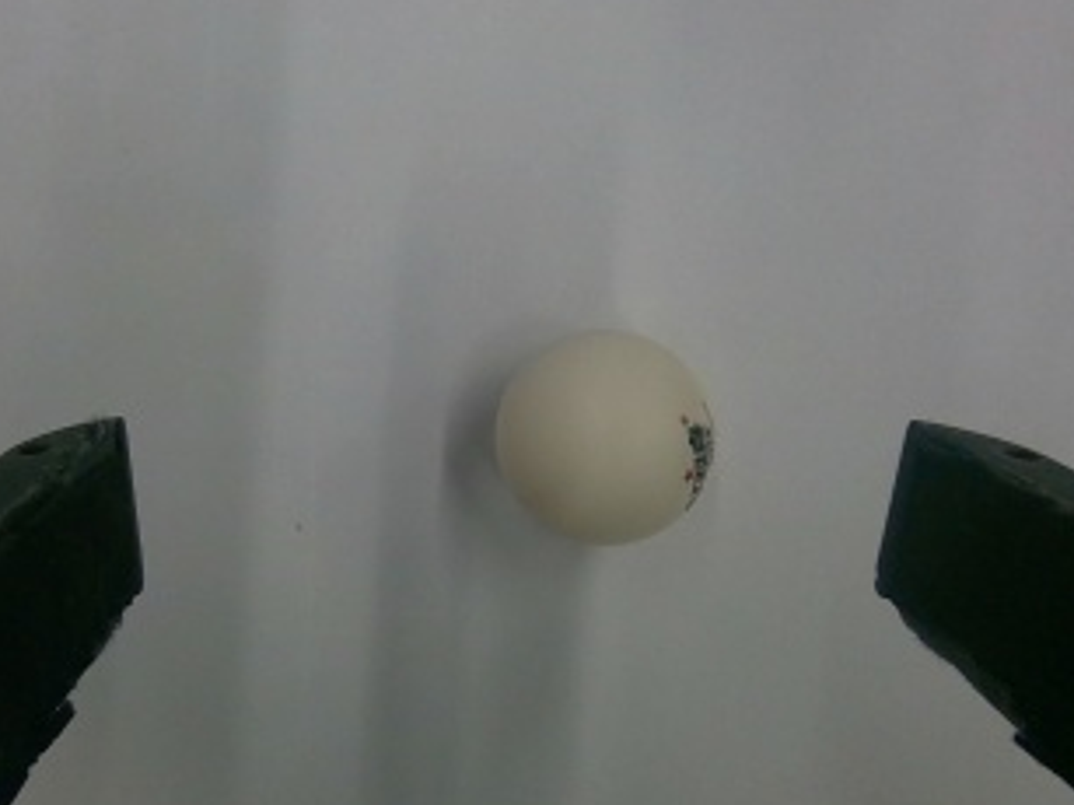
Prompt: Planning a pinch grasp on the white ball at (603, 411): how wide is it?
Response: In reality, the white ball at (603, 411) is 3.7 centimeters wide.

